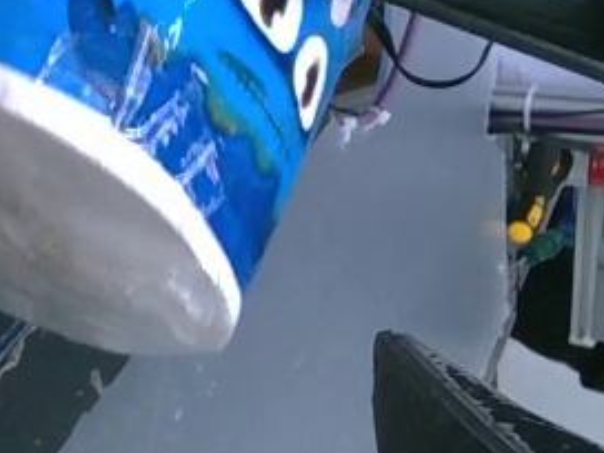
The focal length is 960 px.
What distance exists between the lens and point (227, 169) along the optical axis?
0.604ft

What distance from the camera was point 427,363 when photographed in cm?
12.8

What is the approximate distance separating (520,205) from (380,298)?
14.48 inches

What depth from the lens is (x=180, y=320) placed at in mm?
196

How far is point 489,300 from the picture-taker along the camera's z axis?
0.921 meters

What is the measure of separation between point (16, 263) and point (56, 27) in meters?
0.058

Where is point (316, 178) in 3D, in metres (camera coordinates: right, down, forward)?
(0.005, -0.024, 0.490)

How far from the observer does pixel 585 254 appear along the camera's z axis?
135.5 centimetres

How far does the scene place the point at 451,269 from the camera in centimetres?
77.3

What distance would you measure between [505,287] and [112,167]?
85.1cm

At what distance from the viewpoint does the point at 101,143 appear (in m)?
0.163

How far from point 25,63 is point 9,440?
0.544 ft

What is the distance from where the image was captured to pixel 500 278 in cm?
94.8

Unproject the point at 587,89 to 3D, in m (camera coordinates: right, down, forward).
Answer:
(0.219, -0.108, 0.782)

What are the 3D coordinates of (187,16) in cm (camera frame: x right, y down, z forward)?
(-2.2, -3.9, 17.5)

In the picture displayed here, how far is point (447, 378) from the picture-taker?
0.396 ft
